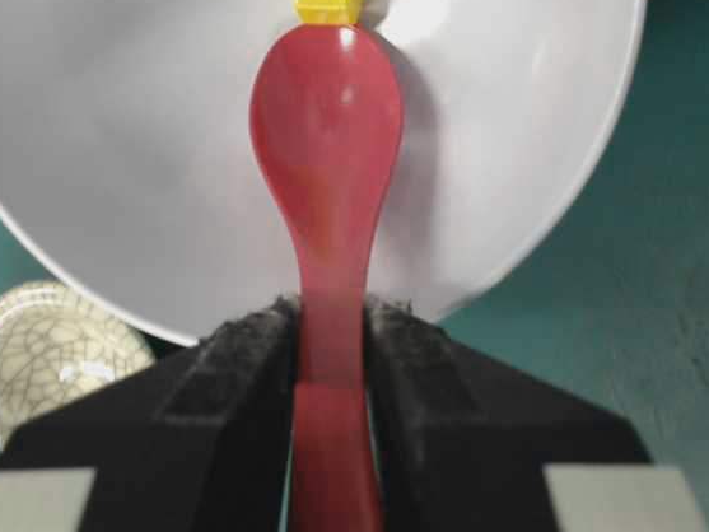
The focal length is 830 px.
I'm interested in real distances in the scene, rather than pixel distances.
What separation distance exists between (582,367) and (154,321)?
5.04 inches

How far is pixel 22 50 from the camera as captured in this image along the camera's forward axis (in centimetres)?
19.4

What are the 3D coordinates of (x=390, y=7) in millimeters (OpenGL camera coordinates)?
(9, 67, -214)

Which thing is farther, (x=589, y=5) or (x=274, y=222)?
(x=274, y=222)

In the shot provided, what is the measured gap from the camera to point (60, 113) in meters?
0.201

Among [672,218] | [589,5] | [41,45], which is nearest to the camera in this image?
[589,5]

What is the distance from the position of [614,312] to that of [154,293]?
13.0 centimetres

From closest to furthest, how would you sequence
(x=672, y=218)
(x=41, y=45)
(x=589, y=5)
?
(x=589, y=5)
(x=41, y=45)
(x=672, y=218)

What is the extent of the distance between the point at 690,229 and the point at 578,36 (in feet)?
0.260

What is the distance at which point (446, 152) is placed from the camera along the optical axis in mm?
210

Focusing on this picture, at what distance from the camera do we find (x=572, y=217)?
0.234 m

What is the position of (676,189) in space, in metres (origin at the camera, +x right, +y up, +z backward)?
(0.088, 0.021, -0.226)

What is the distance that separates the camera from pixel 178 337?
188 mm

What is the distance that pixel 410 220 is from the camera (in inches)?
8.08

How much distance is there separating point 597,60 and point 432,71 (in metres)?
0.055

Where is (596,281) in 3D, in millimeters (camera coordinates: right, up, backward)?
(69, -5, -238)

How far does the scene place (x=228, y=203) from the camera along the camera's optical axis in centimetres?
21.4

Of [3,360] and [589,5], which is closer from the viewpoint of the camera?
[589,5]

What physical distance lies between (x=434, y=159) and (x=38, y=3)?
103 millimetres

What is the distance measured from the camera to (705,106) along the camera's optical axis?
21.9cm

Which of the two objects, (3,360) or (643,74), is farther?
(3,360)

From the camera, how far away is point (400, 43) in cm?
21.6
